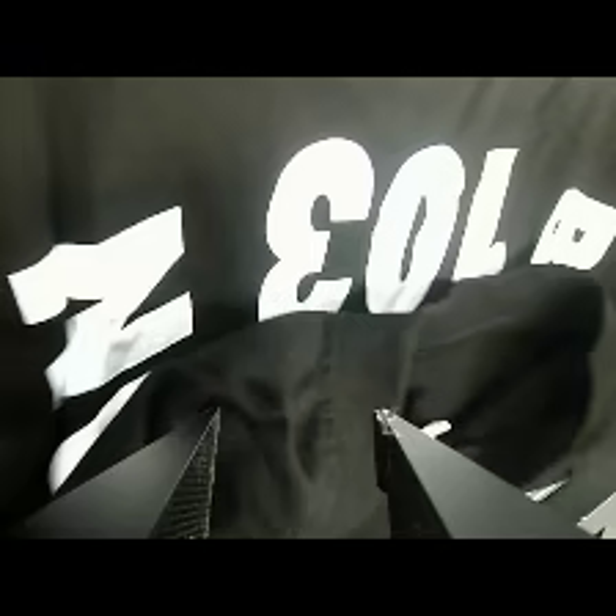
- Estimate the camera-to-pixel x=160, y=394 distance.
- approximately 26.0 cm
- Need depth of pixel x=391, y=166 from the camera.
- approximately 28.8 cm
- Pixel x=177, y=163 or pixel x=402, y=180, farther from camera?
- pixel x=402, y=180
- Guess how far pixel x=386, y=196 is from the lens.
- approximately 29.4 cm
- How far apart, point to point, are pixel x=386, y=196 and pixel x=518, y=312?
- approximately 13.2 cm
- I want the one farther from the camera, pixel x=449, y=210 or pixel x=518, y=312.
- pixel x=518, y=312
